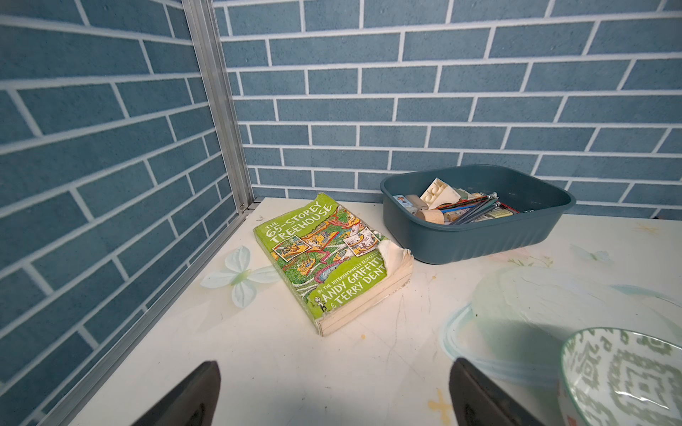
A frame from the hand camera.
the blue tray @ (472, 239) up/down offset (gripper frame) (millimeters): down: 58
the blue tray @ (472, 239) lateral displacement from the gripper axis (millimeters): right: 172
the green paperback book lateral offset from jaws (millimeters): left: 11
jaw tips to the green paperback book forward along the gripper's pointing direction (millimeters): 189
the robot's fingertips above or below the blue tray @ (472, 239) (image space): below
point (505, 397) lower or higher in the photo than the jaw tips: lower
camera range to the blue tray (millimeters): 295
